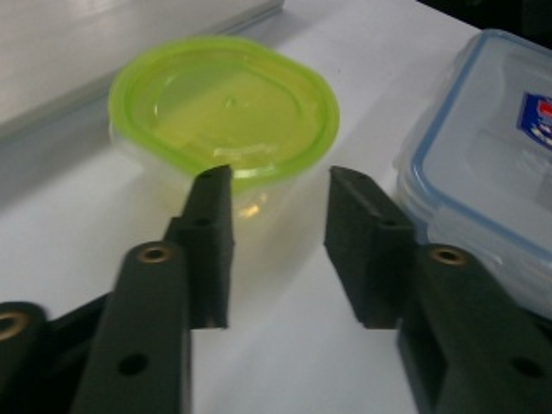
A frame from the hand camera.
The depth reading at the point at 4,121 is 7.8 inches.
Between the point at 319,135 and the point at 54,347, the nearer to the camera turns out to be the point at 54,347.
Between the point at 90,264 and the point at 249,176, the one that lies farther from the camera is the point at 90,264.
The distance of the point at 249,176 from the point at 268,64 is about 3.3 inches.
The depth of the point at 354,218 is 3.7 inches.
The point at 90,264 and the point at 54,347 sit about 4.9 inches from each other.
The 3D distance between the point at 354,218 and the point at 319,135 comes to 3.3 inches.
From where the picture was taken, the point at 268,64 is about 7.8 inches away.
